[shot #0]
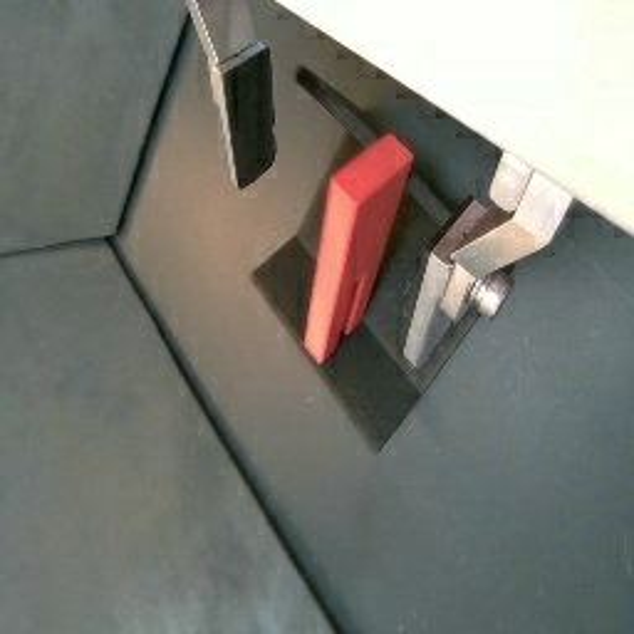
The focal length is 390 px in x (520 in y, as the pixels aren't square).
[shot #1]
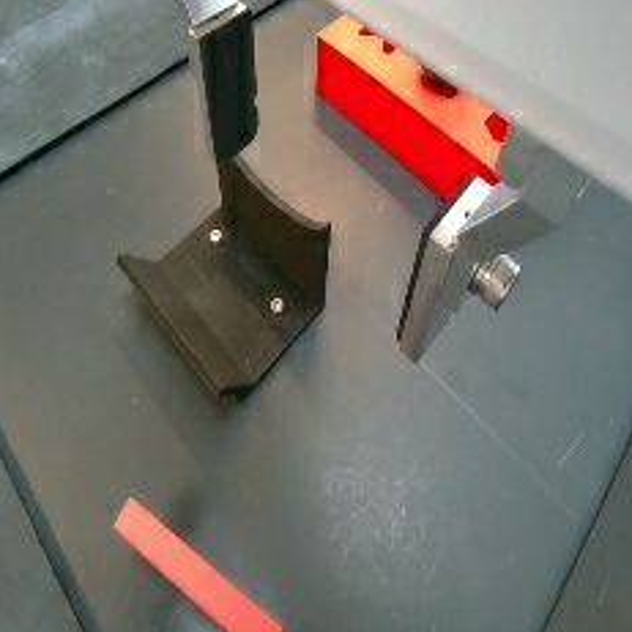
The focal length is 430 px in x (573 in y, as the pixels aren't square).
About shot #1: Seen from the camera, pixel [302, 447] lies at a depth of 296 millimetres.
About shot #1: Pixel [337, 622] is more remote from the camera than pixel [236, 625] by 39 millimetres.
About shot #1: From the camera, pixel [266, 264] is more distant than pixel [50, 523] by 86 millimetres.
